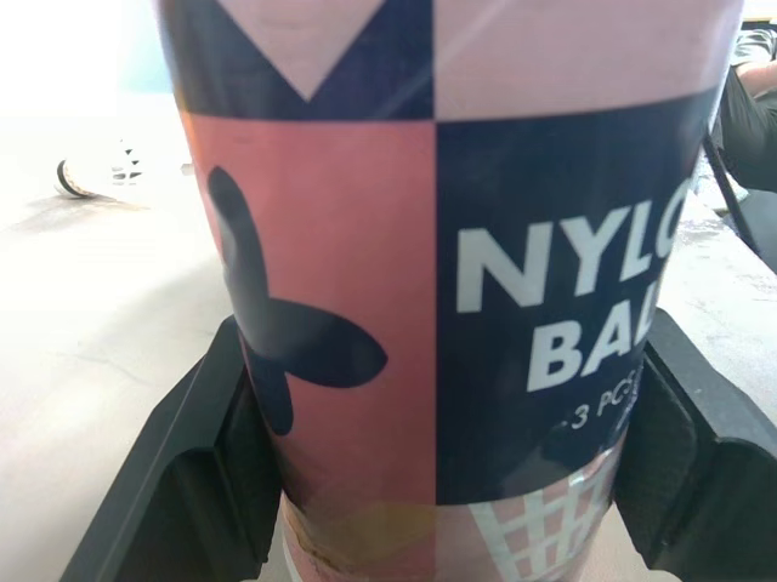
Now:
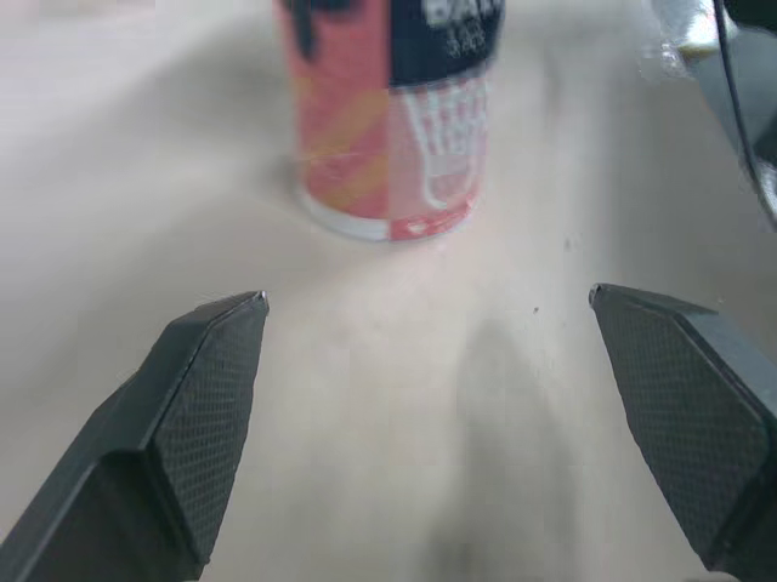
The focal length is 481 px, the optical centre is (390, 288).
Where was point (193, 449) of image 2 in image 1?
on the gripper
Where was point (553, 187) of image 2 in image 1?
hidden
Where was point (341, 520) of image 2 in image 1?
out of view
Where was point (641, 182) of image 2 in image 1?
out of view
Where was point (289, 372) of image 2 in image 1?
out of view
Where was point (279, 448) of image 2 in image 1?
out of view
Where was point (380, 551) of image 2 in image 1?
out of view
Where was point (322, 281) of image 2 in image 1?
out of view
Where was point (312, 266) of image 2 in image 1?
out of view
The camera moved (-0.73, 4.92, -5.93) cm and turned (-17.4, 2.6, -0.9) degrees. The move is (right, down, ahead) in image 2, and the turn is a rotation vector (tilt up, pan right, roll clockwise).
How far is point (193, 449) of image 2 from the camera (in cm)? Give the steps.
Same point in image 1: it moves with the camera, so can't triangulate
Depth ≈ 6.6 cm
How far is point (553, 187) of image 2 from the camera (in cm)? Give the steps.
Same point in image 1: hidden, so can't triangulate
Depth ≈ 17.1 cm
